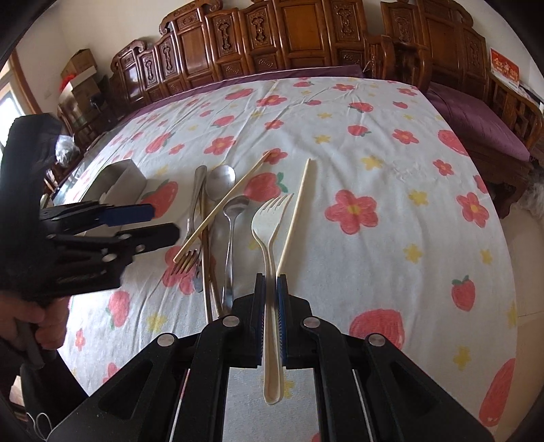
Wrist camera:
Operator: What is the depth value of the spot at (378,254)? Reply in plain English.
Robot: The distance from the camera to the spot at (378,254) is 17 centimeters.
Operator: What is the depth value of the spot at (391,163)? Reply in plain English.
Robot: The distance from the camera to the spot at (391,163) is 23 centimeters.
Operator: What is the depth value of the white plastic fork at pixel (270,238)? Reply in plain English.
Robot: The distance from the camera to the white plastic fork at pixel (270,238) is 14 centimeters.
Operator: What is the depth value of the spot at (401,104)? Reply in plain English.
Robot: The distance from the camera to the spot at (401,104) is 32 centimeters.
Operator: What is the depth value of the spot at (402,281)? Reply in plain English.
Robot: The distance from the camera to the spot at (402,281) is 15 centimeters.
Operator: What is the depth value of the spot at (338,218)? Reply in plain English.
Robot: The distance from the camera to the spot at (338,218) is 20 centimeters.
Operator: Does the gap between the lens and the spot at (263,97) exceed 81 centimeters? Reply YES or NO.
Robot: NO
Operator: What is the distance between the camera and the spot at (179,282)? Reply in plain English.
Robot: The spot at (179,282) lies at roughly 20 centimeters from the camera.
